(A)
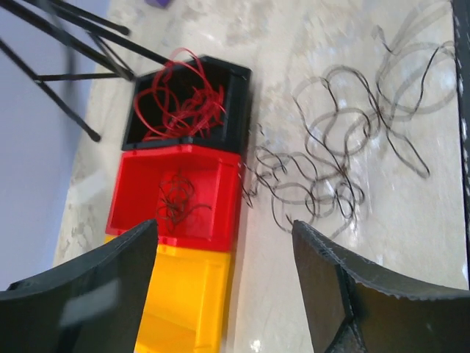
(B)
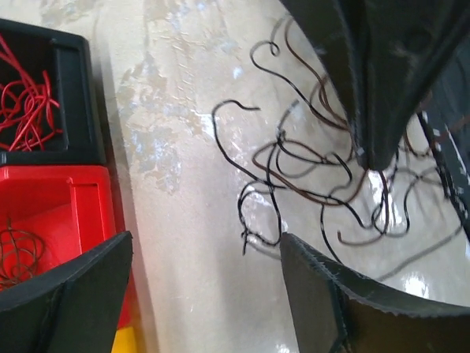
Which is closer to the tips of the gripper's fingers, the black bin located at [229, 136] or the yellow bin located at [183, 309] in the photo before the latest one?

The black bin.

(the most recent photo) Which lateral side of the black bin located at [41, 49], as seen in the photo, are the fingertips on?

Right.

